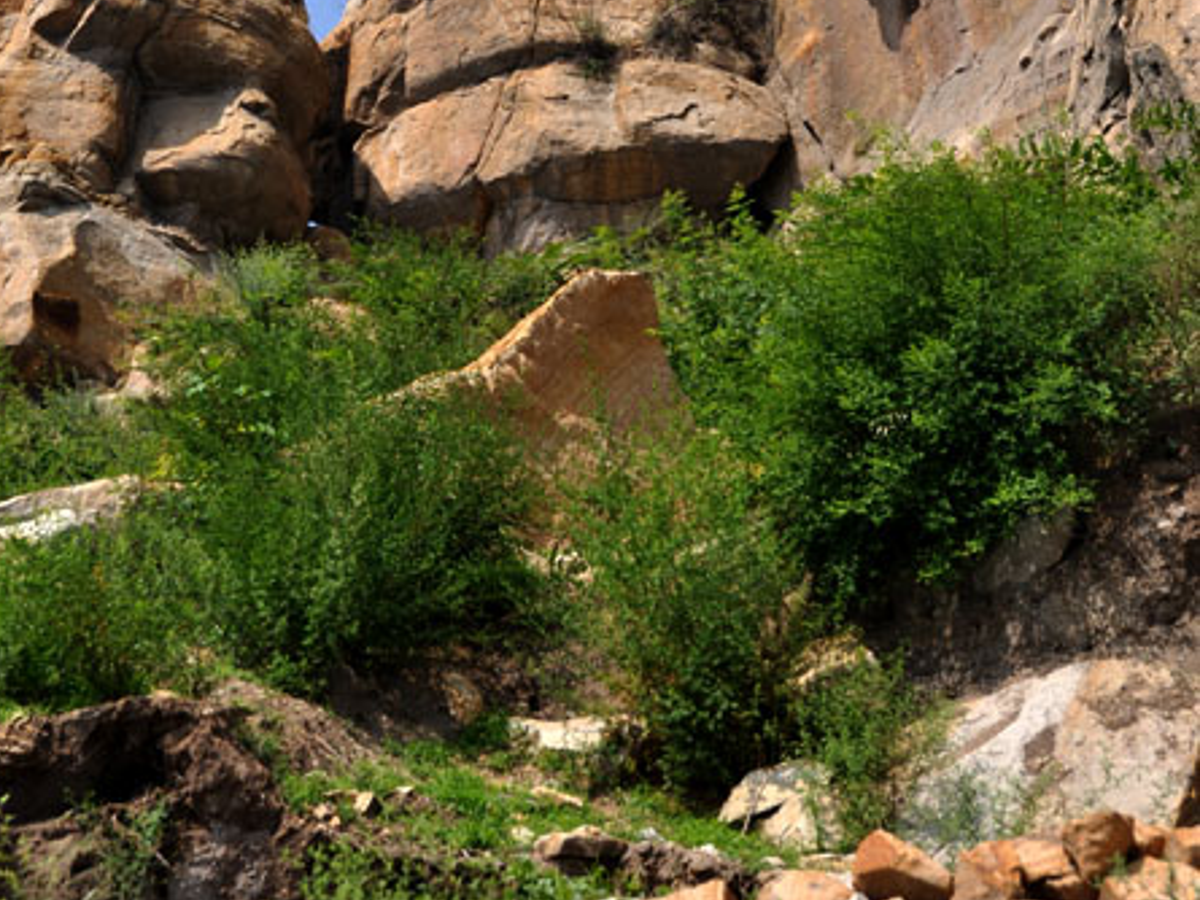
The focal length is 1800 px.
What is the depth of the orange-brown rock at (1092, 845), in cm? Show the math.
Edge pixels: (1097, 811), (1097, 887)
Physical span ≈ 24.2 cm
Span in the image = 887 - 811 = 76 px
Depth = focal length · physical span / span in the image = 1800 · 24.2 / 76 = 573.2 cm
